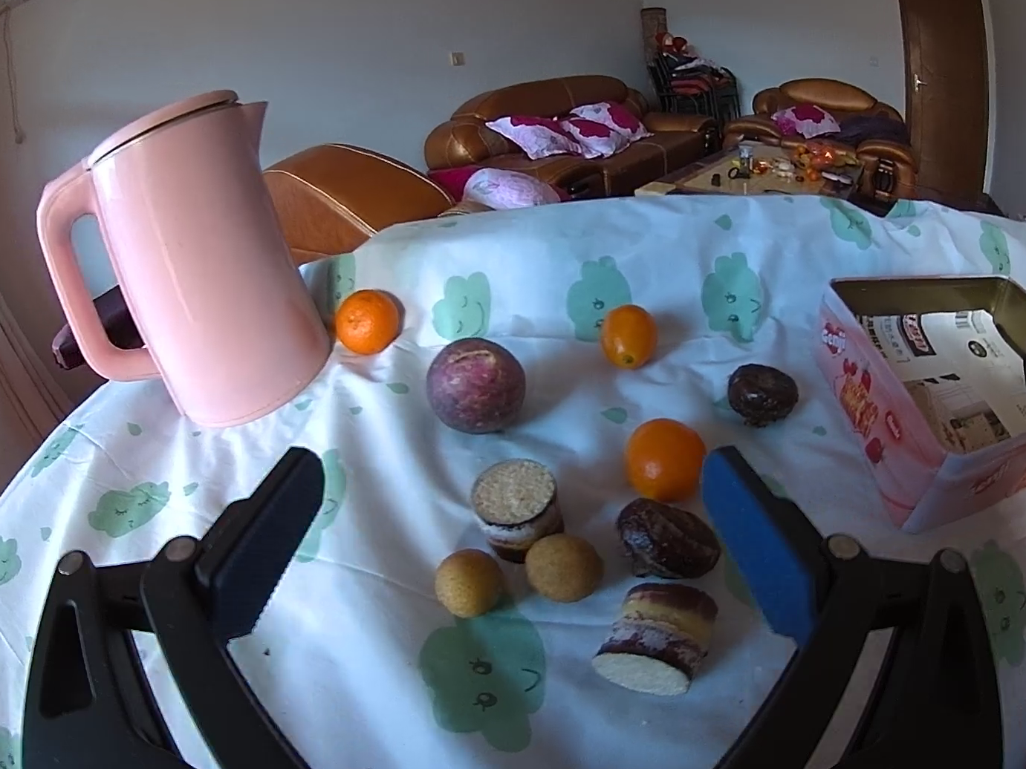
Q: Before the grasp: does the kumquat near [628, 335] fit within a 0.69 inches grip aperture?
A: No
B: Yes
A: A
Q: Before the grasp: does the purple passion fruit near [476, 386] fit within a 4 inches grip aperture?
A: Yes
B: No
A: A
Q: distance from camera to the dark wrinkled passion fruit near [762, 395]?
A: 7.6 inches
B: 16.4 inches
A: A
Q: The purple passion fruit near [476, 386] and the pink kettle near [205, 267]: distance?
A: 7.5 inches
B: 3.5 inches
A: A
